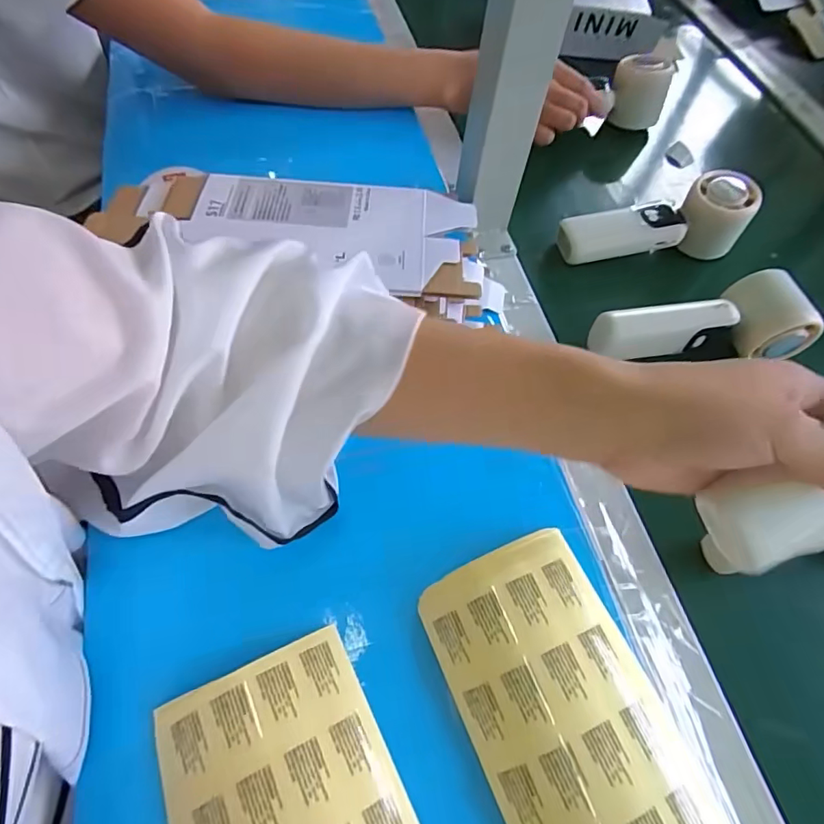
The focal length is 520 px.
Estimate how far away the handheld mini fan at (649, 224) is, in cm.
45.4
